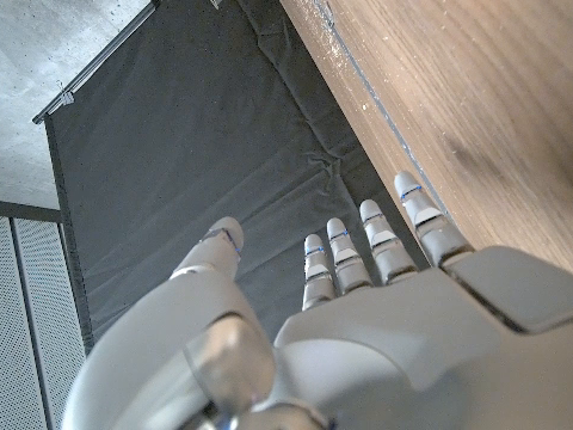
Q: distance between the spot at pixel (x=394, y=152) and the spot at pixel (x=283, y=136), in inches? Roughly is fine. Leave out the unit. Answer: 14
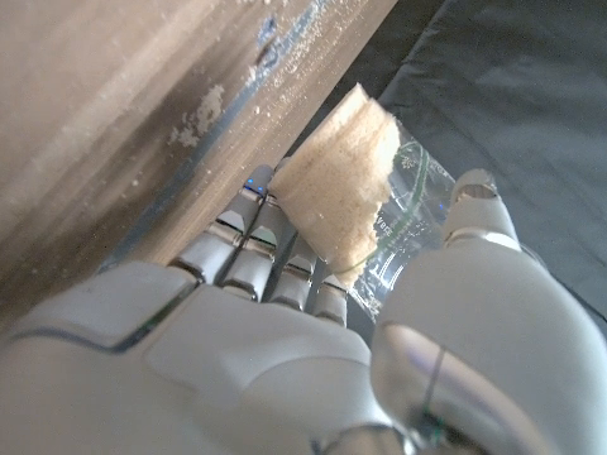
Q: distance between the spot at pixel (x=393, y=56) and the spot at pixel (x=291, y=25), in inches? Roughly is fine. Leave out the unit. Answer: 16
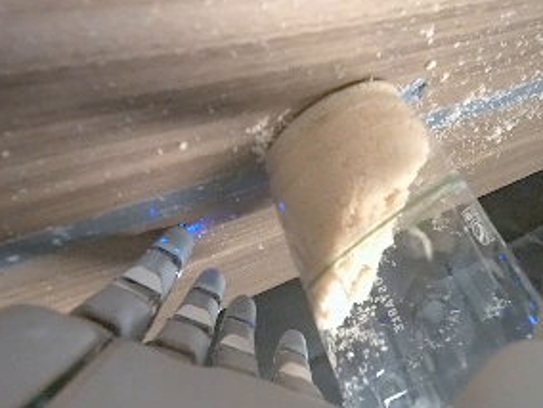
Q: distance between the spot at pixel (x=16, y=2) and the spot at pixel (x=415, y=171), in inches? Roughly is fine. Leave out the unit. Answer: 5
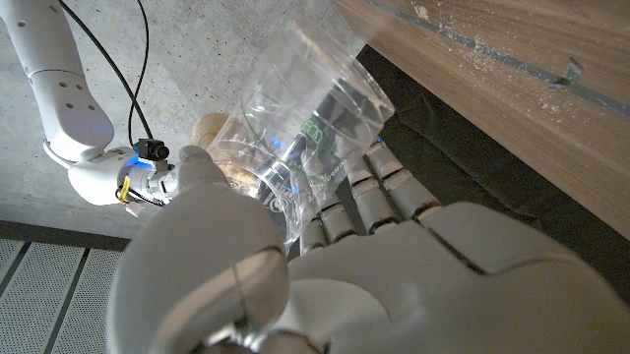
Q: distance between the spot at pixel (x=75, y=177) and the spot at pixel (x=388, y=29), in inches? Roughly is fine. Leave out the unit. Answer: 27
